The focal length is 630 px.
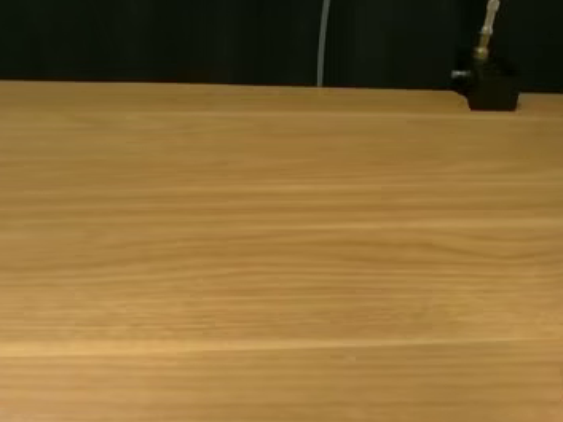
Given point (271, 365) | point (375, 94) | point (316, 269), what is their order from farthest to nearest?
1. point (375, 94)
2. point (316, 269)
3. point (271, 365)

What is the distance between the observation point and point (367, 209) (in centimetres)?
43.2

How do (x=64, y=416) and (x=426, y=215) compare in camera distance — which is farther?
(x=426, y=215)

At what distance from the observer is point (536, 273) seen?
1.246 ft

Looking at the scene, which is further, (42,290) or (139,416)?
(42,290)

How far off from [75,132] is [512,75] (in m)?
0.396

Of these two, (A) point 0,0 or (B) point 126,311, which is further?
(A) point 0,0

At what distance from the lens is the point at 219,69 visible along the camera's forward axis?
67.7cm

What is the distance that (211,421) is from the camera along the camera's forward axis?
0.274 meters

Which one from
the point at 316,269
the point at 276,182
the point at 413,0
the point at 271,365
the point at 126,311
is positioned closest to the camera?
the point at 271,365

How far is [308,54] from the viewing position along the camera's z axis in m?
0.676

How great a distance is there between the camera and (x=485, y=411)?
0.287 m

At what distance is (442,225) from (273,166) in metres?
0.135

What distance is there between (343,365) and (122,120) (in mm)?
316

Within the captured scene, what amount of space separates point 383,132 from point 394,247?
0.556 ft

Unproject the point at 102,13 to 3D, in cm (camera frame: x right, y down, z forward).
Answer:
(-18.0, -20.0, 63.6)

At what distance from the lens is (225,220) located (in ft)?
1.346

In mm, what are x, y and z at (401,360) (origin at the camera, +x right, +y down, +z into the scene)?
(60, 75, 311)

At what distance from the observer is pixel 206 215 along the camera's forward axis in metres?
0.413

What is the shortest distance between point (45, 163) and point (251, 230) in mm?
171

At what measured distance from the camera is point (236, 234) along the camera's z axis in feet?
1.301

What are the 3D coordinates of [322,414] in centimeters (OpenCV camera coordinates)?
(1.9, 9.3, 28.0)

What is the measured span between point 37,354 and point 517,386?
23.5cm
